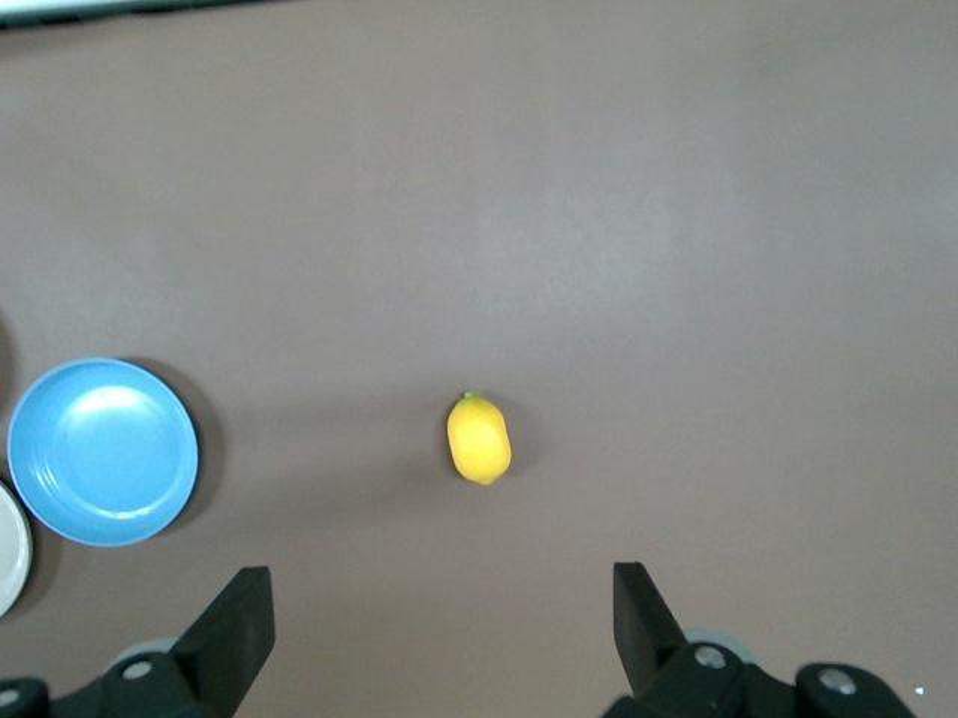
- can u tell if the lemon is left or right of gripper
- right
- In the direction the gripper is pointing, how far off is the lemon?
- 37.9 centimeters
